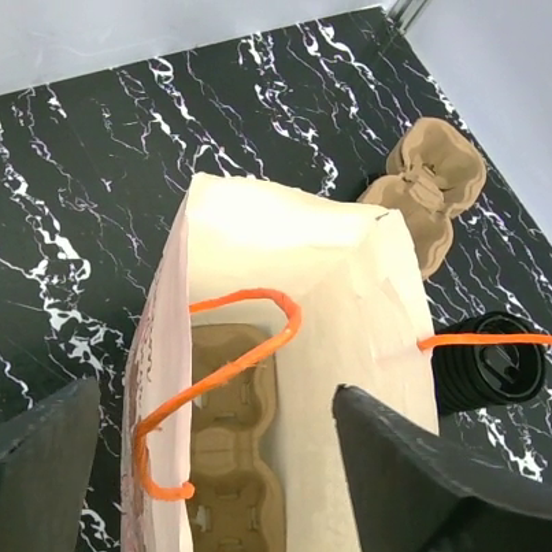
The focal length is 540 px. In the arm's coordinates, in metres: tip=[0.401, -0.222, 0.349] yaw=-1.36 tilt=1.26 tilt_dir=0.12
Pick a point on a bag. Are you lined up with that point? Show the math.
Bag: pixel (244, 233)
Spot straight below the gripper: (162, 445)
Offset right in the picture ≈ 0.041 m
Offset up in the picture ≈ 0.118 m
Picture right, in the arm's axes = (cos(yaw), sin(yaw)) = (cos(-1.36), sin(-1.36)) = (0.209, -0.978)
Picture up, in the arm's axes = (-sin(yaw), cos(yaw)) = (0.978, 0.209)
Move = offset right × picture right + offset up × picture up = 0.041 × (0.209, -0.978) + 0.118 × (0.978, 0.209) = (0.124, -0.015) m
Goal = tip + move = (0.401, -0.222) + (0.124, -0.015) = (0.525, -0.237) m
Length of the move = √(0.124² + (-0.015)²) = 0.125 m
Lined up (within 0.02 m)? 0.125 ≥ 0.02, so no
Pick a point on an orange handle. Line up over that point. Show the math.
Orange handle: pixel (436, 343)
Spot straight below the gripper: (162, 445)
Offset right in the picture ≈ 0.126 m
Offset up in the picture ≈ 0.053 m
Picture right, in the arm's axes = (cos(yaw), sin(yaw)) = (cos(-1.36), sin(-1.36)) = (0.209, -0.978)
Picture up, in the arm's axes = (-sin(yaw), cos(yaw)) = (0.978, 0.209)
Move = offset right × picture right + offset up × picture up = 0.126 × (0.209, -0.978) + 0.053 × (0.978, 0.209) = (0.078, -0.112) m
Goal = tip + move = (0.401, -0.222) + (0.078, -0.112) = (0.479, -0.334) m
Length of the move = √(0.078² + (-0.112)²) = 0.136 m
Lined up already (within 0.02 m)? 0.136 ≥ 0.02, so no
